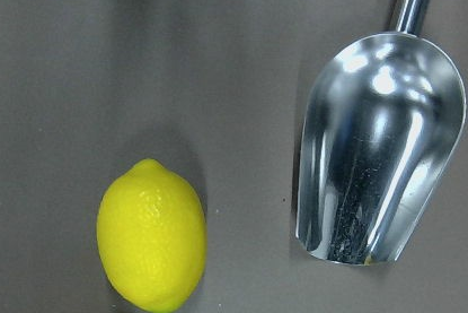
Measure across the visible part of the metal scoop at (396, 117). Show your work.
True size ~ 9.6 cm
Edges: (316, 80), (455, 145)
Apparent size = sqrt((455 - 316)**2 + (145 - 80)**2) = 153 px
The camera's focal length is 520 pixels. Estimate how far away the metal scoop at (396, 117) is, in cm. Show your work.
Depth = focal length * true size / apparent size = 520 * 9.6 / 153 = 32.6 cm
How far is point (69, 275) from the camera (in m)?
0.348
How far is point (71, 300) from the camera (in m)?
0.350
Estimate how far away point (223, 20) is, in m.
0.343
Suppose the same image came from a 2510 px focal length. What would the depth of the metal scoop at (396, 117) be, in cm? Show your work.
Depth = focal length * true size / apparent size = 2510 * 9.6 / 153 = 157.5 cm
